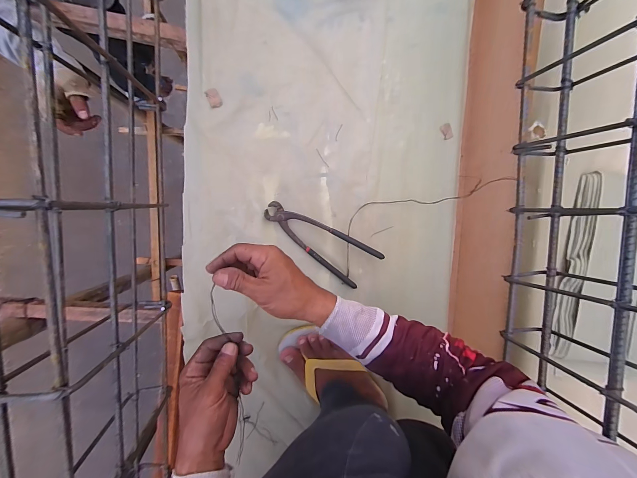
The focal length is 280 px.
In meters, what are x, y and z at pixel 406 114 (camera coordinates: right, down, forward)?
(0.162, -0.230, 0.519)

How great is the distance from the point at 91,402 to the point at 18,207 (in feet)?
1.15

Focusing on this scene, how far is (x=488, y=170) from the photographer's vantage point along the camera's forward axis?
0.71m

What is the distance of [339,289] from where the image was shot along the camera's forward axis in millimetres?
525

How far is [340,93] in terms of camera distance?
1.635 feet

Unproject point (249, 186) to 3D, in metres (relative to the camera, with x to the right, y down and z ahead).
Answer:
(-0.118, -0.091, 0.483)

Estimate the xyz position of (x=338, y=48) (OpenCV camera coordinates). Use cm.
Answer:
(3.5, -33.0, 48.6)

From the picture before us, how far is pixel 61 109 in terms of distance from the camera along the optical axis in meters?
0.50

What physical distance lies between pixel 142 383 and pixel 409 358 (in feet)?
1.83

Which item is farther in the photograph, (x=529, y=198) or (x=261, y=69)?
(x=529, y=198)

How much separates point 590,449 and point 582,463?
0.02 meters

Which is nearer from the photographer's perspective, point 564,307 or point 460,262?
point 564,307

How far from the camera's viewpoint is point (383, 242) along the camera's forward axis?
53.2 cm

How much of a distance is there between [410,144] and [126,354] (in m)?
0.67

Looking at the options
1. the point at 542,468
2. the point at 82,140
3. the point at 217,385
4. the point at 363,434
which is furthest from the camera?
the point at 82,140

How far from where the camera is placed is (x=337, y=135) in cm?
50.6

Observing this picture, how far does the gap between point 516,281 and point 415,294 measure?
0.546 feet

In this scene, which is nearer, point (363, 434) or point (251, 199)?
point (363, 434)

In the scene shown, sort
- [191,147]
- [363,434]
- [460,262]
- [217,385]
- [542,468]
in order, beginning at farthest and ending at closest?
[460,262], [191,147], [217,385], [363,434], [542,468]

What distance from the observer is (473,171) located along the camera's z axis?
75.6 centimetres

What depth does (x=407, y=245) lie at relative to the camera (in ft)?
1.78

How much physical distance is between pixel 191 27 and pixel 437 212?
535 millimetres

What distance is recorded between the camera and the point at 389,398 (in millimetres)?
564
